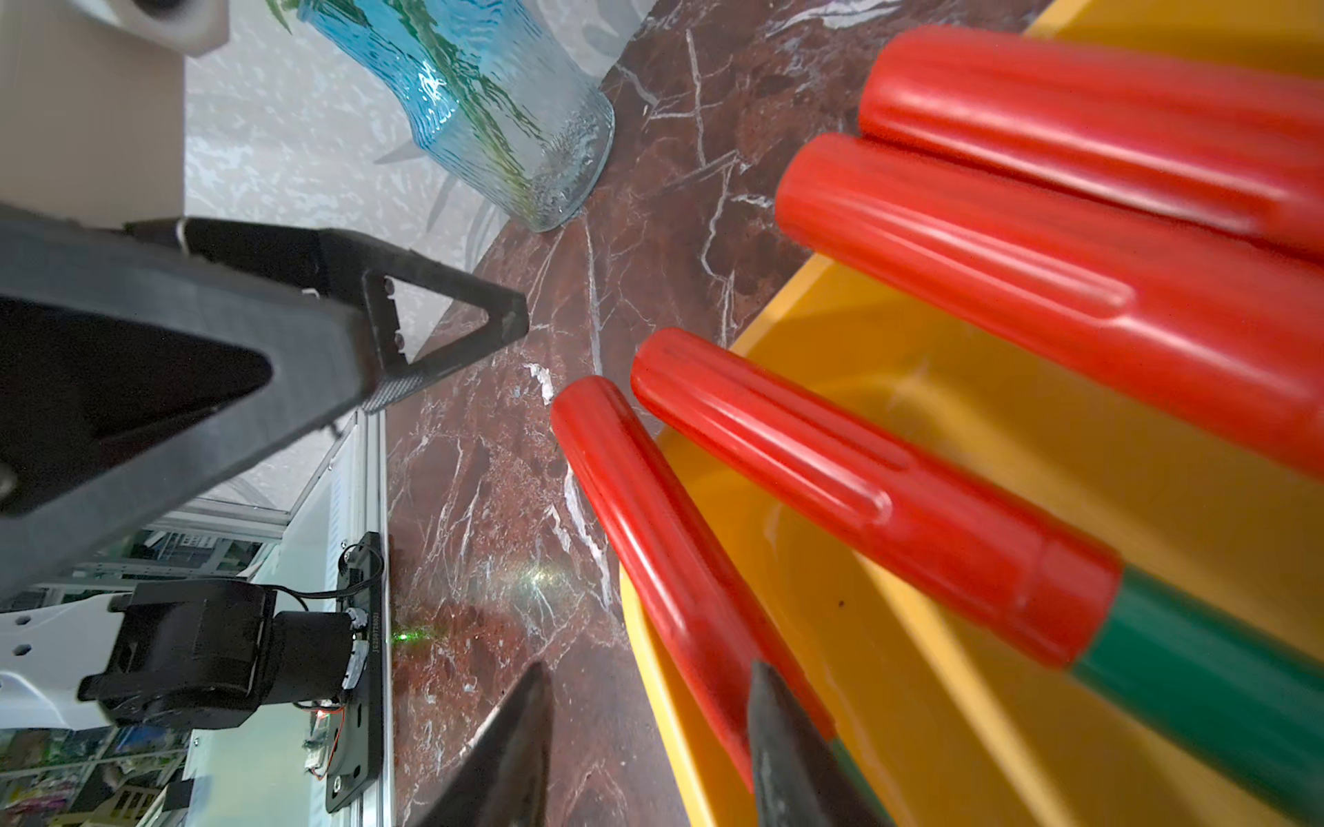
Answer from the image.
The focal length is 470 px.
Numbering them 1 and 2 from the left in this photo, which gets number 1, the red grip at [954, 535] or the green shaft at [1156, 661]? The red grip.
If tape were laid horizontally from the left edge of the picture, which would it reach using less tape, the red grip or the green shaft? The red grip.
